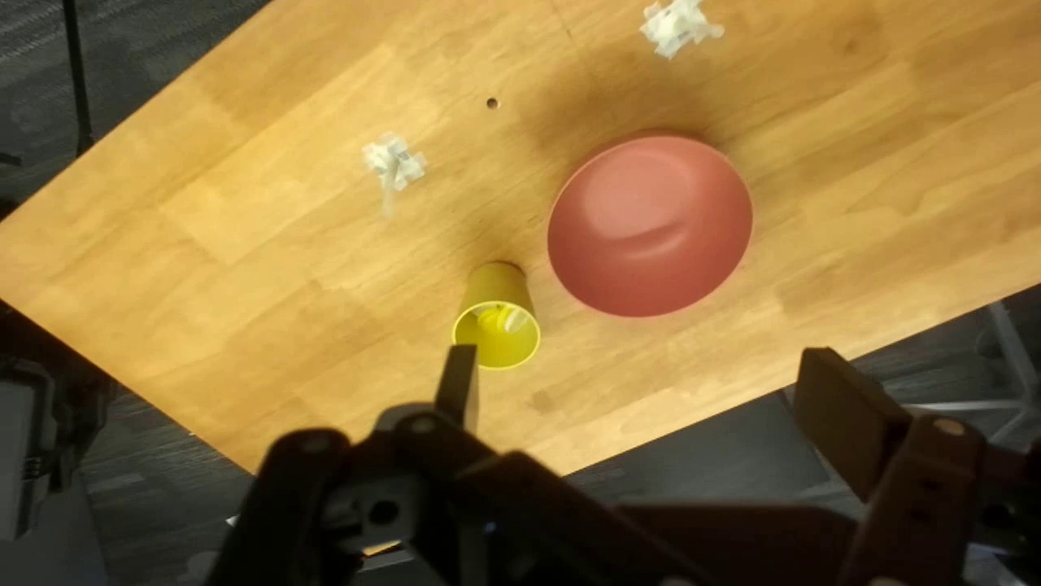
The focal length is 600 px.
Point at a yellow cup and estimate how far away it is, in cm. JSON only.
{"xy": [498, 284], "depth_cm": 53.1}
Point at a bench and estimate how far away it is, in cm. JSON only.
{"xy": [245, 203], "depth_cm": 53.9}
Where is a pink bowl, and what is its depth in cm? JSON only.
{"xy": [651, 229], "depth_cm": 54.8}
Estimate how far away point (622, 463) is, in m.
1.80
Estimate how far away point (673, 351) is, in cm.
64.6
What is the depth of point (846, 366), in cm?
14.1
